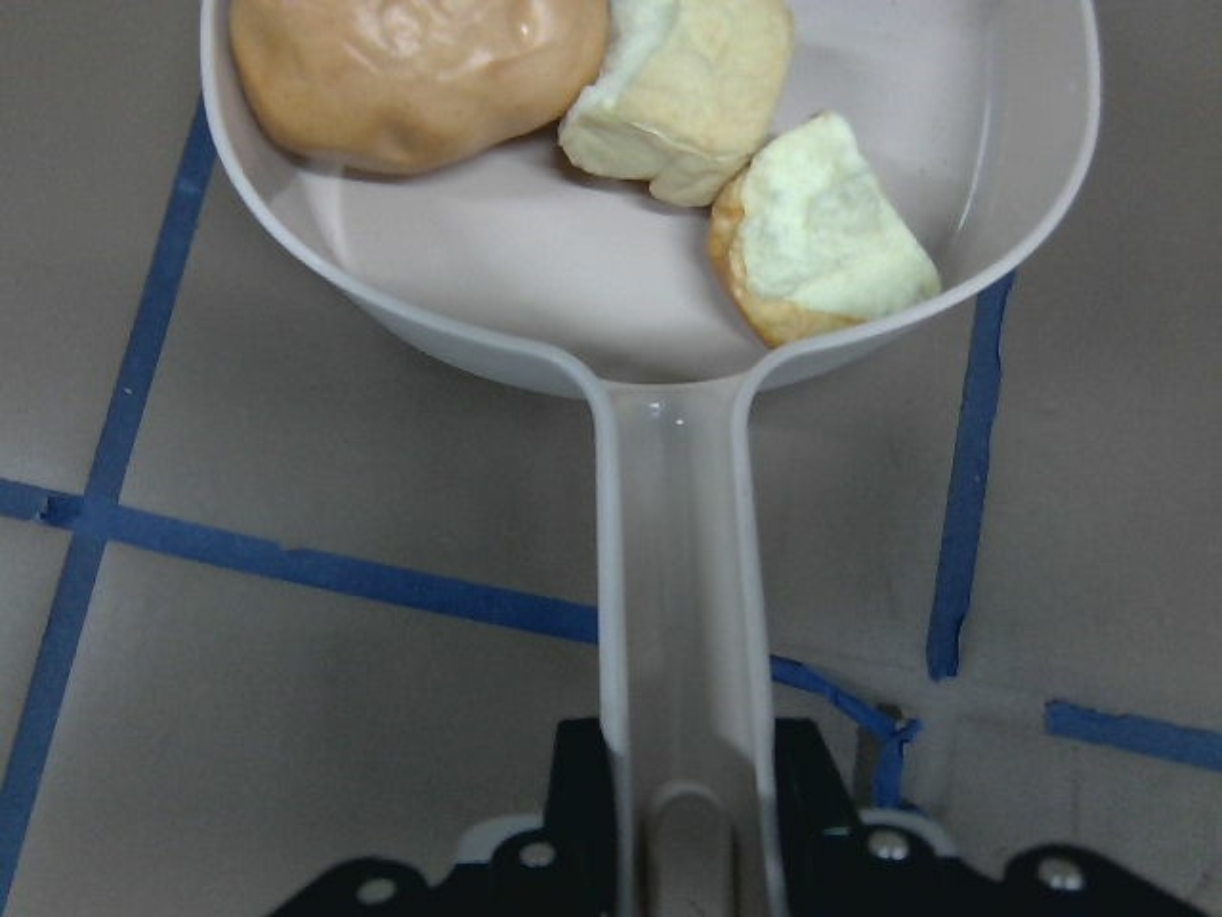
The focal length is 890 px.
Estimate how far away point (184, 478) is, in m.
0.254
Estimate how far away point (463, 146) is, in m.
0.224
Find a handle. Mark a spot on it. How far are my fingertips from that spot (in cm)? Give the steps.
Where the fingertips would meet: pixel (684, 779), depth: about 16.0 cm
Handle: pixel (680, 606), depth: about 16.5 cm
Forward = object depth - fingertip depth = 16.5 - 16.0 = 0.5 cm
Right of the fingertips: about 0.0 cm
Down from the fingertips: about -3.1 cm
Distance = sqrt(forward^2 + right^2 + down^2) = sqrt(0.5^2 + 0.0^2 + (-3.1)^2) = 3.1 cm
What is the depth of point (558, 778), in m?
0.137
